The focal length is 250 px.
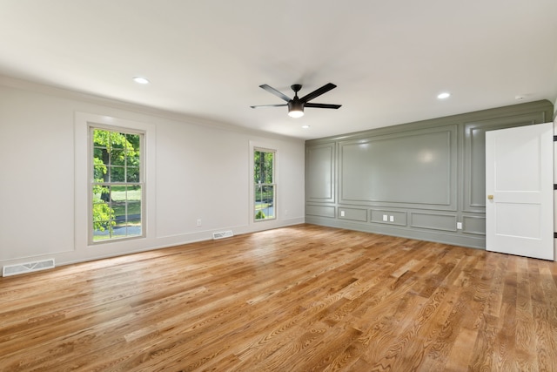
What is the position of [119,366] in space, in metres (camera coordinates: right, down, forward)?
(-0.99, 1.12, 1.54)

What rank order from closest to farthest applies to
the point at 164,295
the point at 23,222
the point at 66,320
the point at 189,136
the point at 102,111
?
1. the point at 66,320
2. the point at 164,295
3. the point at 23,222
4. the point at 102,111
5. the point at 189,136

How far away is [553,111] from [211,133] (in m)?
5.76

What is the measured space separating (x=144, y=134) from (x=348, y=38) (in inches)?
143

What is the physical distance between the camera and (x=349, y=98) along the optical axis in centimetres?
373

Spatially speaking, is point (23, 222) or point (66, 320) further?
point (23, 222)

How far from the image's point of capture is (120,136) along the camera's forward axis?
4109 millimetres

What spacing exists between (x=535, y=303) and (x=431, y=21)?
9.00ft

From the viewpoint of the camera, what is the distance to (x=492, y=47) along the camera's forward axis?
7.68 ft

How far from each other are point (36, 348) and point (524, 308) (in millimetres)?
3946

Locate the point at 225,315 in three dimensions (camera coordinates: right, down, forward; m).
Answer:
(-0.46, 1.13, 2.15)

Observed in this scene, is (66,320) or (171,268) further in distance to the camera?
(171,268)

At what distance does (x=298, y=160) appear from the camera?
704 cm

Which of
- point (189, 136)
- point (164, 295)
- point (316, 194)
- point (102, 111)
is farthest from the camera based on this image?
point (316, 194)

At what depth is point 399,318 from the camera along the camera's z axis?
211 cm

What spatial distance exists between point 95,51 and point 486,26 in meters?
3.53

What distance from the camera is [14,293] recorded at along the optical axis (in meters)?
2.59

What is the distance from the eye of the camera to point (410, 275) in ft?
10.1

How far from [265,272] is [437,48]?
3077 millimetres

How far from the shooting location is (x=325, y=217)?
6.79 meters

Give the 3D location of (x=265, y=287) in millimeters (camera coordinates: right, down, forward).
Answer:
(-139, 1124, 2732)

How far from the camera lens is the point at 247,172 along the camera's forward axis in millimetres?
5801

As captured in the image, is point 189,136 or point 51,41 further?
point 189,136
